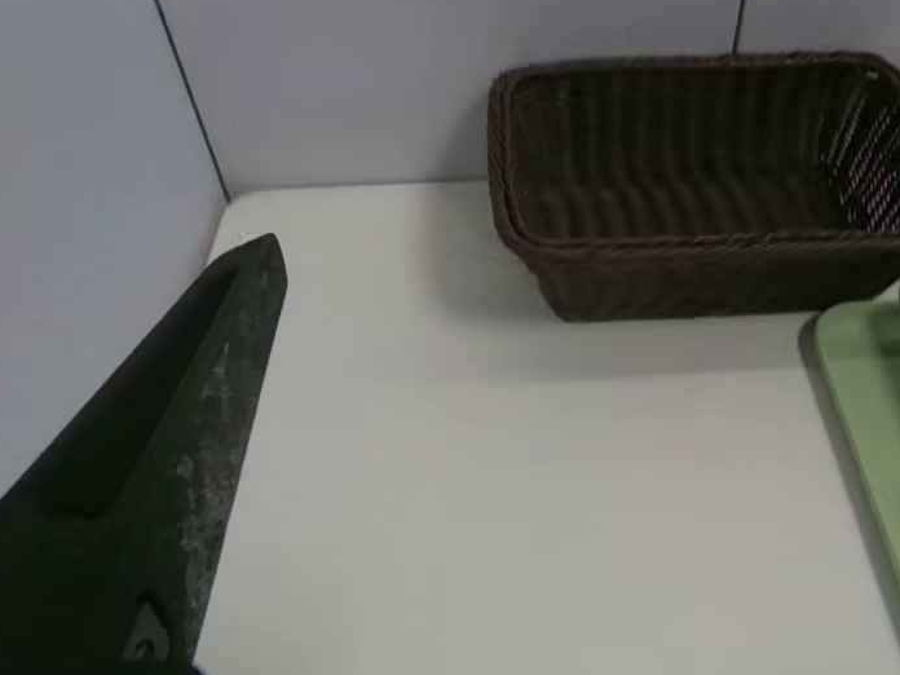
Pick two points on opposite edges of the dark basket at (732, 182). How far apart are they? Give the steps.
Physical size: about 18.6 cm
Edge pixels: (731, 56), (742, 312)
Size in the image = sqrt((742 - 731)^2 + (312 - 56)^2) = 256 px
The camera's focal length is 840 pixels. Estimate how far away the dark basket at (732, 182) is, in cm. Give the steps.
Depth = focal length * physical size / size in the image = 840 * 18.6 / 256 = 61.0 cm
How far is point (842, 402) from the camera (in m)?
0.50
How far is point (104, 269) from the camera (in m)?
0.50
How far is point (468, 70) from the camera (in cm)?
60.9
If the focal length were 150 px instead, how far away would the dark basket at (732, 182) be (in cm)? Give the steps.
Depth = focal length * physical size / size in the image = 150 * 18.6 / 256 = 10.9 cm
